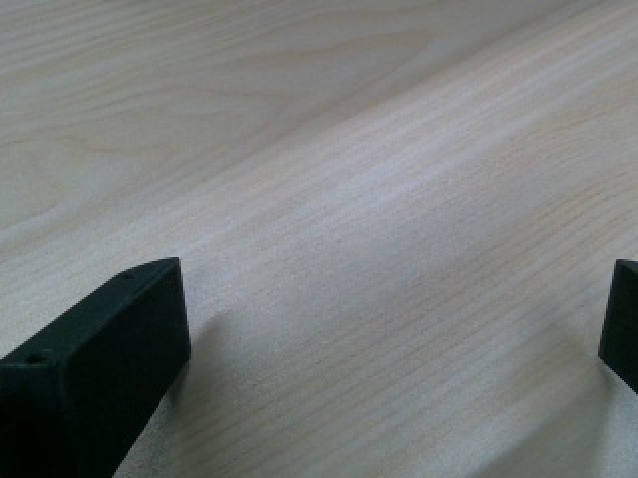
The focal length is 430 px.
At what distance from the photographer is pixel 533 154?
0.16m

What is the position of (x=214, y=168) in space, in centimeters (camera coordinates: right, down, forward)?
(-3.8, -2.6, 16.3)

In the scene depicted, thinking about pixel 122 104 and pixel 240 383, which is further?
pixel 122 104

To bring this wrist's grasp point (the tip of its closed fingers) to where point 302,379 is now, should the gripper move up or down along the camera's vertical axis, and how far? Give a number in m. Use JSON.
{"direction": "down", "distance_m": 0.034}

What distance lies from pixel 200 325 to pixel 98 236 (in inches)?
1.94

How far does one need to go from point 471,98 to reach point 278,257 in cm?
10.4

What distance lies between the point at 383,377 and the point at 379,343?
0.033ft

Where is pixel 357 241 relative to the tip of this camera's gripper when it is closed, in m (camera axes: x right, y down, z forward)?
(-0.005, -0.007, 0.035)

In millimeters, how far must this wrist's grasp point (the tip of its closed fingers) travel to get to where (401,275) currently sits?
31

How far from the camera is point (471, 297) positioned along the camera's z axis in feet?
0.45

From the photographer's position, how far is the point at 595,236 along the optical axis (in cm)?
14.5

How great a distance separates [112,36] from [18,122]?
5.5cm

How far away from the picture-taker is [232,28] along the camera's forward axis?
197mm

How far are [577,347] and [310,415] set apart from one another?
0.08 m

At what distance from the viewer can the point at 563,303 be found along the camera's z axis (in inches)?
5.30

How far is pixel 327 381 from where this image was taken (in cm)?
12.8

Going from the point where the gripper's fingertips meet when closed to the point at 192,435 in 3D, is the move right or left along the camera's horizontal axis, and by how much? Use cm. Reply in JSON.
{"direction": "left", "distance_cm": 5.0}

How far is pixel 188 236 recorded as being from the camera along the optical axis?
0.494 ft

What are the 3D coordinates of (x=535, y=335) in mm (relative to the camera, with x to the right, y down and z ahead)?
(68, 30, 131)

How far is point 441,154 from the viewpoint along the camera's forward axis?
0.16 m

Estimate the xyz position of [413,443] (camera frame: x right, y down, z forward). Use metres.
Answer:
(0.027, 0.057, 0.119)

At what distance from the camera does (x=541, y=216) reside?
0.488 feet

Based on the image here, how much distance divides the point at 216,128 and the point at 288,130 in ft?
0.09
